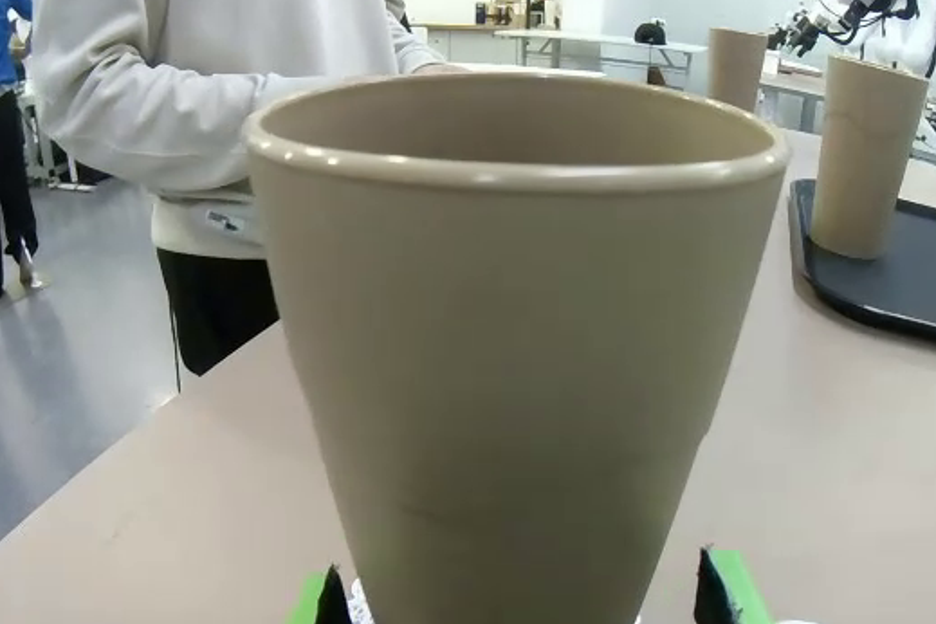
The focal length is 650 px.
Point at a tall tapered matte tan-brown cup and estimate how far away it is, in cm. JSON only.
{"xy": [516, 256], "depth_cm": 7.1}
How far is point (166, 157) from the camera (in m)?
0.468
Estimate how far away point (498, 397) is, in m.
0.083
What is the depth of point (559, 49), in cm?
372.4
